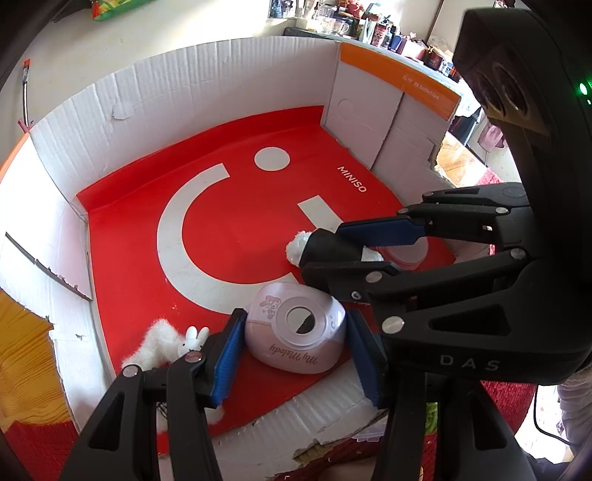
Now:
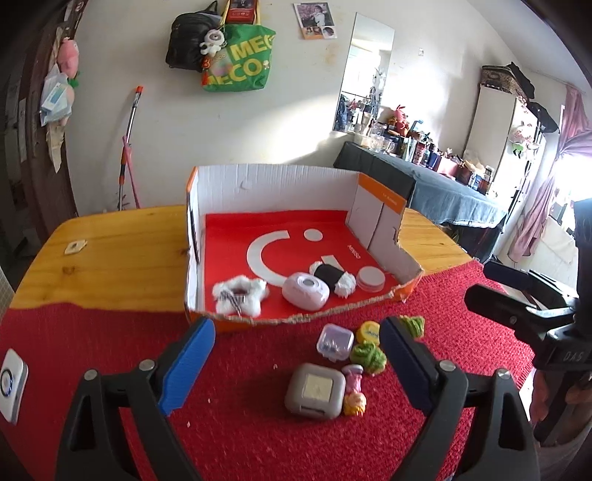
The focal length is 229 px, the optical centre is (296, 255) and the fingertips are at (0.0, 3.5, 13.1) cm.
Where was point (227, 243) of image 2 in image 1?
[122, 230]
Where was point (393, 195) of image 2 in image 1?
[431, 83]
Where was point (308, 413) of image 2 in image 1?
out of view
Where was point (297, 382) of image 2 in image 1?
out of view
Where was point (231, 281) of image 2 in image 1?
[143, 349]
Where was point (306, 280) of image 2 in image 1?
[296, 316]
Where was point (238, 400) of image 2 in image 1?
out of view
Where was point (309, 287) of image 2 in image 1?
[308, 337]
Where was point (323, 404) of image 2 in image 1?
out of view
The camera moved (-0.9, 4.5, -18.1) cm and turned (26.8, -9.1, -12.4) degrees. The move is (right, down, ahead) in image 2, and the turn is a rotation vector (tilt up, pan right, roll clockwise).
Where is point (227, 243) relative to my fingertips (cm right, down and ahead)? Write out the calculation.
Match in image 1: (122, 230)
Lens distortion: too large to triangulate
Estimated depth ≈ 34.2 cm
Right of the camera ≈ -10.7 cm
Down from the camera ≈ -1.9 cm
From the fingertips = (right, down, depth) - fingertips = (-10.7, -1.9, 34.2) - (0.0, 3.5, 13.1) = (-10.7, -5.4, 21.1) cm
If I closed now, would that point be between the fingertips? no
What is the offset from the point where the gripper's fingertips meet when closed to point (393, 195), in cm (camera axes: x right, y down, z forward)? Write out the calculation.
Match in image 1: (431, 83)
Lens distortion: too large to triangulate
Estimated depth ≈ 31.6 cm
Right of the camera ≈ 14.7 cm
Down from the camera ≈ -9.0 cm
From the fingertips = (right, down, depth) - fingertips = (14.7, -9.0, 31.6) - (0.0, 3.5, 13.1) = (14.7, -12.5, 18.5) cm
If I closed now, would that point be between the fingertips? no
